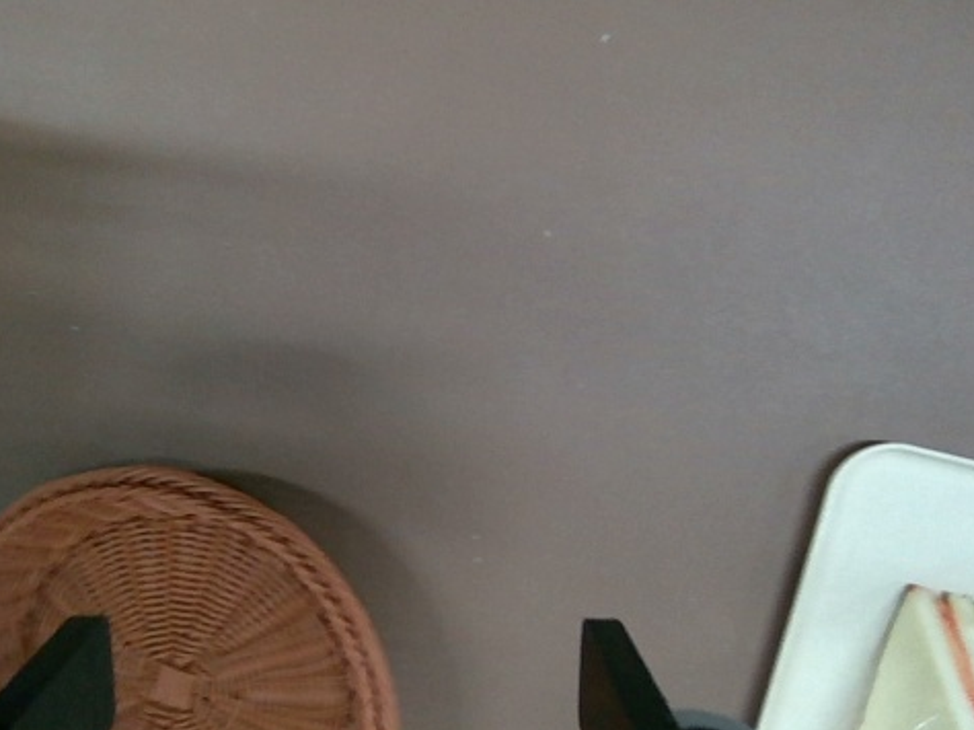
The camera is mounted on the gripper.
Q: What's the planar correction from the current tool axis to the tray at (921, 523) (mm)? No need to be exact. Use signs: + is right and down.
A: 293, 76
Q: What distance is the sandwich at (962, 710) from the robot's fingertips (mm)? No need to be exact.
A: 416
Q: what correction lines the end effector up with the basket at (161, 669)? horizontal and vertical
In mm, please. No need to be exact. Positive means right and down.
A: -144, 189
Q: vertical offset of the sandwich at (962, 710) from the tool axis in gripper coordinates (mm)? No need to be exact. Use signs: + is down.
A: 168
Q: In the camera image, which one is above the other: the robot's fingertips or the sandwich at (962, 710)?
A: the robot's fingertips
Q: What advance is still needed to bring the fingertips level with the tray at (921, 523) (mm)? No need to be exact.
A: 261
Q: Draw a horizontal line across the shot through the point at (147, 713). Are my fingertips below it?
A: no
